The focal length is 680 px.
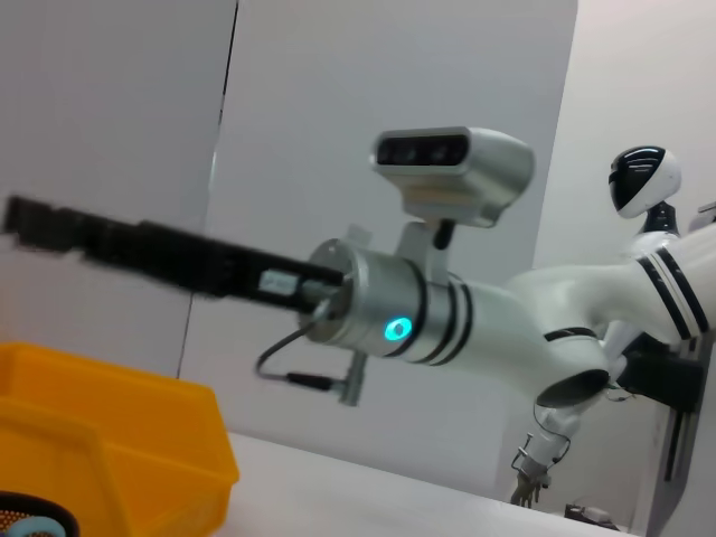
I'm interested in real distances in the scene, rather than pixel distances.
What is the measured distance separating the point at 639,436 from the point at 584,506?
11.86 inches

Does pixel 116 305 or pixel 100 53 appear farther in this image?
pixel 116 305

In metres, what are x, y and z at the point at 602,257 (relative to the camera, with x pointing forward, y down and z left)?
(2.281, -0.046, -0.836)

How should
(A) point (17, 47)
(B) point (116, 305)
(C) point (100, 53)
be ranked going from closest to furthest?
(A) point (17, 47) → (C) point (100, 53) → (B) point (116, 305)

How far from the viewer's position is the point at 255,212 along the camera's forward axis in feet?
2.730

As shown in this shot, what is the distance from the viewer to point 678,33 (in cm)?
221.3

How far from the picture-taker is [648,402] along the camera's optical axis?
2336 mm

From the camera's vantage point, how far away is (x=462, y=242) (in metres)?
0.783

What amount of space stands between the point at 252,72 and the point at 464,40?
0.833 ft

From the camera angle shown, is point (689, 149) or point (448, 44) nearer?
point (448, 44)

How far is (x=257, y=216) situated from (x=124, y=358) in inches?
8.91

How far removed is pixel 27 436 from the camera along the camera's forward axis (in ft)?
1.358

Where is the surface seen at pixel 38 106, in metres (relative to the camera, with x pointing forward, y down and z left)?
(0.555, -0.133, 0.251)

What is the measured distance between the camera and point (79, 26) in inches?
22.95

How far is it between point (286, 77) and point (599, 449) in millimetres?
2003

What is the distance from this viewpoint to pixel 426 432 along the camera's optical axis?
0.792 meters

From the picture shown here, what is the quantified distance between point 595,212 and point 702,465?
847 mm

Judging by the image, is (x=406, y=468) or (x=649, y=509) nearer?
(x=406, y=468)

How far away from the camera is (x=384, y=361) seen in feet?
2.628

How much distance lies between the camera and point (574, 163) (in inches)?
89.51

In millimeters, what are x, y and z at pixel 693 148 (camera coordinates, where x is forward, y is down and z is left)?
(2210, -397, -1098)

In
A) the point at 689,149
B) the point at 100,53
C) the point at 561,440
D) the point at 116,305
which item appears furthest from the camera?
the point at 689,149

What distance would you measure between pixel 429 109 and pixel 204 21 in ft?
0.895
